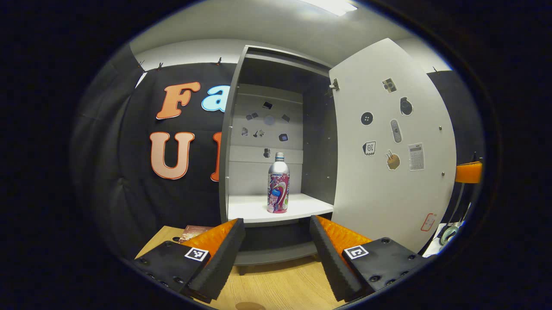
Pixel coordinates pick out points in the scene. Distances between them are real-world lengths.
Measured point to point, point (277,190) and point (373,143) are 0.293 m apart.
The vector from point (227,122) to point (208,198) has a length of 0.568 m.
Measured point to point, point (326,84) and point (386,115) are 0.328 m apart.
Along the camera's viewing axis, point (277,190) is 0.372 m out.
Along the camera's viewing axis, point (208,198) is 0.668 m out.
